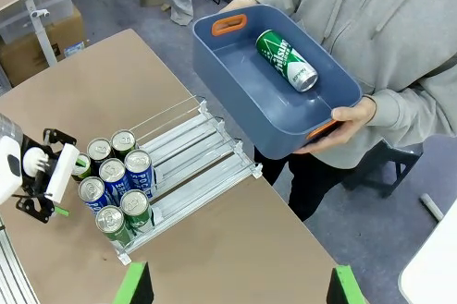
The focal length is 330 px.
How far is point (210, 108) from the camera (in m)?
1.960
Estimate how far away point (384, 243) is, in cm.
171.8
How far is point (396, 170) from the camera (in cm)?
177.5
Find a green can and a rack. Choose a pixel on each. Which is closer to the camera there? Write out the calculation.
Green can: pixel (273, 46), depth ≈ 64.4 cm
Rack: pixel (199, 162), depth ≈ 78.6 cm
Compare the depths: 64.4 < 78.6
Closer: green can
